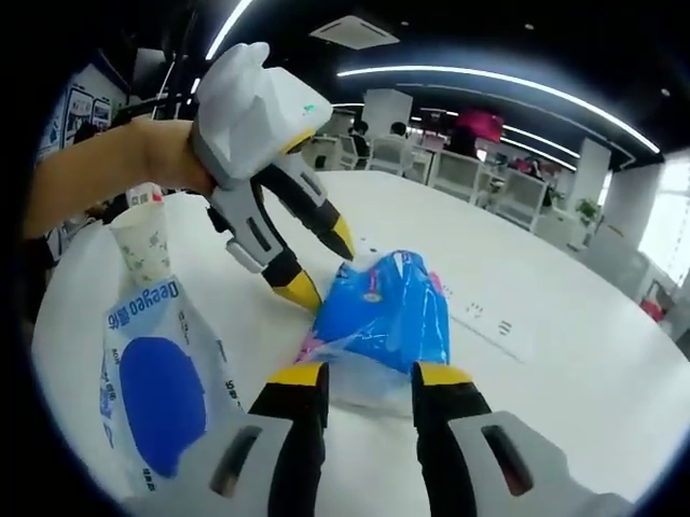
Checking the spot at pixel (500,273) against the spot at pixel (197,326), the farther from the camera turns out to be the spot at pixel (500,273).
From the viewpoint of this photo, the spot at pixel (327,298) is 7.1 inches away.
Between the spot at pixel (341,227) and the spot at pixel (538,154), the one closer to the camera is the spot at pixel (341,227).
